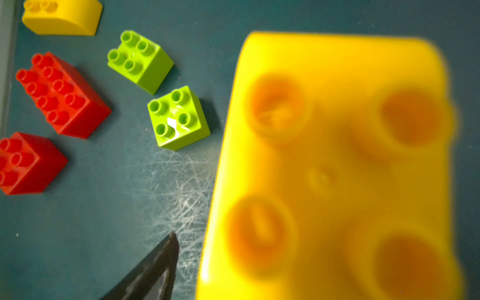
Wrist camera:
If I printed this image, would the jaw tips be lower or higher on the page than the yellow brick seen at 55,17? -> lower
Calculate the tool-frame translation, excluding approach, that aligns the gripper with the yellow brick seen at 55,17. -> left by 16.5 cm / up by 11.8 cm
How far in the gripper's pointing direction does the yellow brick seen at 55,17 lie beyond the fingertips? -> 11.5 cm
